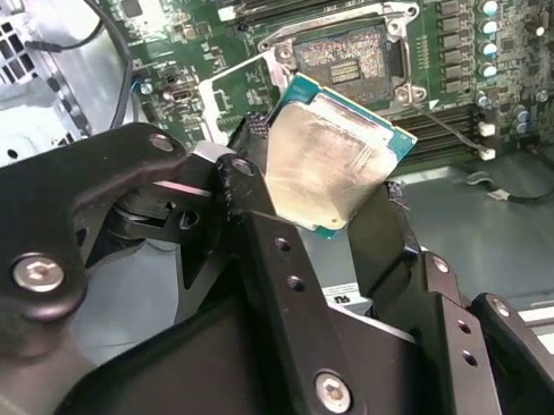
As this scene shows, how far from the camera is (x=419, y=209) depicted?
31.4cm

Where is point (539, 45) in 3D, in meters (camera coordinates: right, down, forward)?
(0.168, -0.104, 0.281)

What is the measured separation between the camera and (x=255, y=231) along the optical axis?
0.285ft

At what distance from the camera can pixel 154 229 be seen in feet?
0.34

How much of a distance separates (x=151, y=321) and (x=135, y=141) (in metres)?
0.21

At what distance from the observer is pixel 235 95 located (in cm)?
31.1

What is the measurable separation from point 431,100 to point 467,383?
26.3cm

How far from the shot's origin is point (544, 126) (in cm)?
31.4

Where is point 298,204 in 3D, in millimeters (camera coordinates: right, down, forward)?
(7, -1, 156)

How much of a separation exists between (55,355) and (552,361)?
0.324ft

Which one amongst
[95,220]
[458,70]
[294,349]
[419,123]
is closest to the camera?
[294,349]

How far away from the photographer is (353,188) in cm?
15.1

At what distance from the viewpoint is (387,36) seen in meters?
0.28

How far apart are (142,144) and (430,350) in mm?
74

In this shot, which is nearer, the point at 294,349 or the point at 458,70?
the point at 294,349

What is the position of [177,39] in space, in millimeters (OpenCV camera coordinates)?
(-64, -109, 290)

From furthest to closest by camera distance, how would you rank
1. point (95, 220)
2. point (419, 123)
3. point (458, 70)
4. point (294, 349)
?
point (419, 123) > point (458, 70) > point (95, 220) > point (294, 349)

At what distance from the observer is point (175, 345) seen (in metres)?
0.07

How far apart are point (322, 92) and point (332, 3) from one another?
6.45 inches

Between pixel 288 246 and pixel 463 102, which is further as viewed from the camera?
pixel 463 102

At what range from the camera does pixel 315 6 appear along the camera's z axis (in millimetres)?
271

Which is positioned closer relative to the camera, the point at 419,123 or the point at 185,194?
the point at 185,194

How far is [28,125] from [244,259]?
0.21 m
